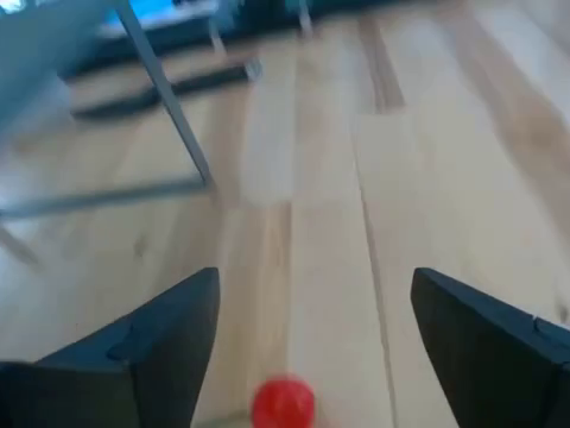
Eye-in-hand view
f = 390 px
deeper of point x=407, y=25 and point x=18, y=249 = point x=407, y=25
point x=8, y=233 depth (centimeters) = 30
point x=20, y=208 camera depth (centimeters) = 32
